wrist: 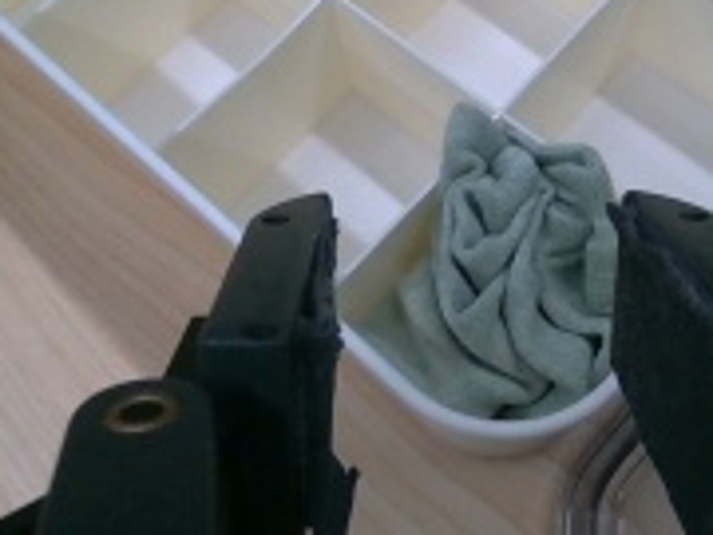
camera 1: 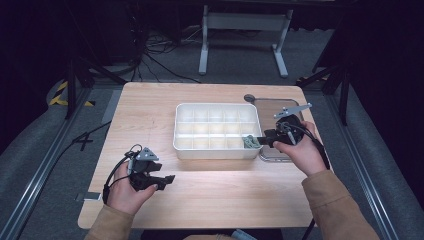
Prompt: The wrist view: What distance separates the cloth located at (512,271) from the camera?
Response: 7.5 inches

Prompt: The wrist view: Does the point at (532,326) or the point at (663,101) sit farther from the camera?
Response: the point at (663,101)

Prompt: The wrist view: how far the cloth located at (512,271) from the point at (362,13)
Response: 3.1 inches

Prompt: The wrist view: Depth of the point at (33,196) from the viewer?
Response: 10.6 inches

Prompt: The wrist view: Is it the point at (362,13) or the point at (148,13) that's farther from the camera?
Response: the point at (148,13)

